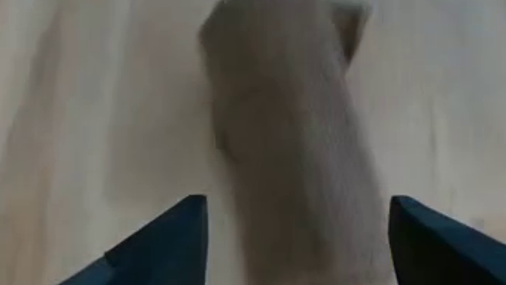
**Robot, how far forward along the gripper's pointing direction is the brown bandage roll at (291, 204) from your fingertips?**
1.5 centimeters

